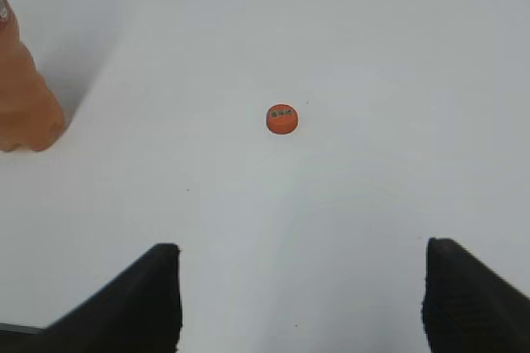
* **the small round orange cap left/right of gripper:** left
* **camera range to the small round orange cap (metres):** 0.43
